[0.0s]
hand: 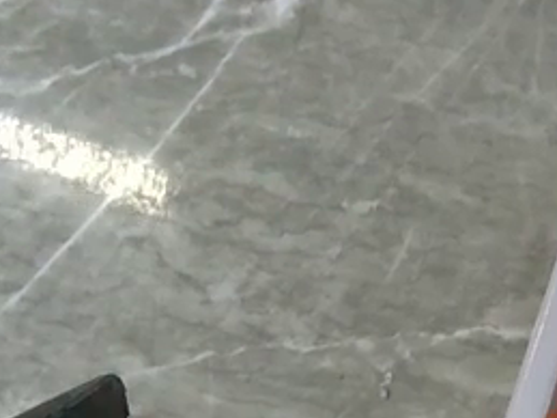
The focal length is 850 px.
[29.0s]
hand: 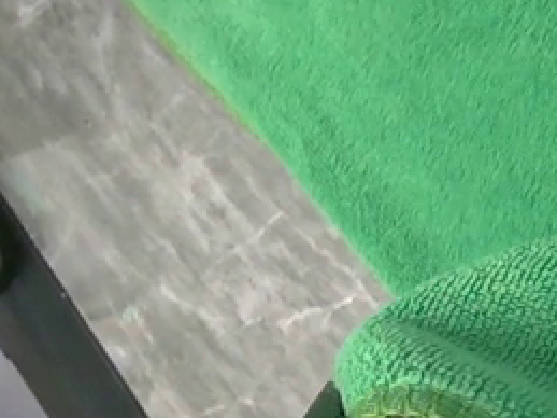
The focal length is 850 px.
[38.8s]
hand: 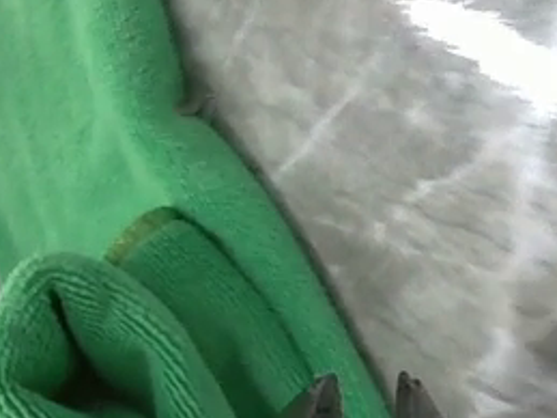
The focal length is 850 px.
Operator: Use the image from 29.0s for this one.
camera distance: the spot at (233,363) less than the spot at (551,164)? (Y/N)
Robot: N
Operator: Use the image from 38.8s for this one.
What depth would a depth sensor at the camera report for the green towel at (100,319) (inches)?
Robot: 7 in
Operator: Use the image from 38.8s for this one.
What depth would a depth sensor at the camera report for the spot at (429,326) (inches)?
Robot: 7 in
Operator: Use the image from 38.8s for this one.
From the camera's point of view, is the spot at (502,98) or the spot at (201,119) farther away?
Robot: the spot at (201,119)
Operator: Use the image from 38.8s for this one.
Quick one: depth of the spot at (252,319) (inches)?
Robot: 8 in
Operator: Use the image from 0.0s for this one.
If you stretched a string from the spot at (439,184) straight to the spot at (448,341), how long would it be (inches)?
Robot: 3 in
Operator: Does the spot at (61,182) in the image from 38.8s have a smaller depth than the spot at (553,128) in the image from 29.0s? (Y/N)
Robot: N
